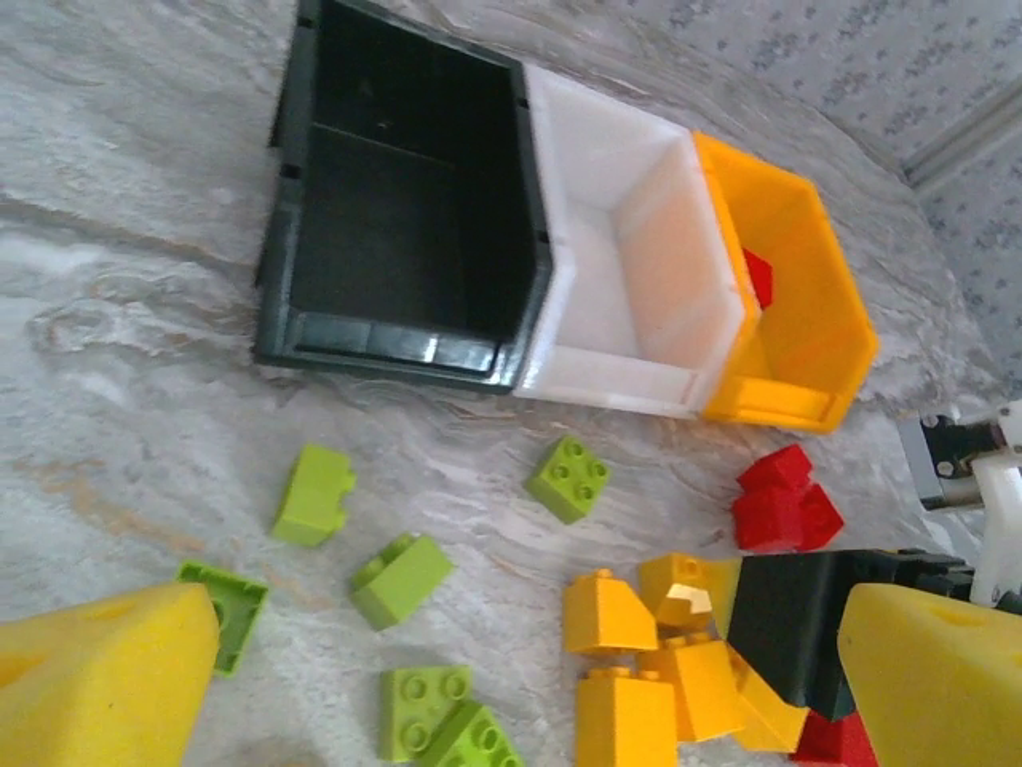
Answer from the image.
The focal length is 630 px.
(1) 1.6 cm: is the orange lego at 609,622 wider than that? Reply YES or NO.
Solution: YES.
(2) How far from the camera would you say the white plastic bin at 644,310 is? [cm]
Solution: Somewhere near 40 cm.
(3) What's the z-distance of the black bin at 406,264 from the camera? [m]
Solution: It's roughly 0.34 m from the lens.
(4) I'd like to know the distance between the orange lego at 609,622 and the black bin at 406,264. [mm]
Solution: Just about 210 mm.
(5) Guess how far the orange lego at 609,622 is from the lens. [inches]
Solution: I'd estimate 11 in.
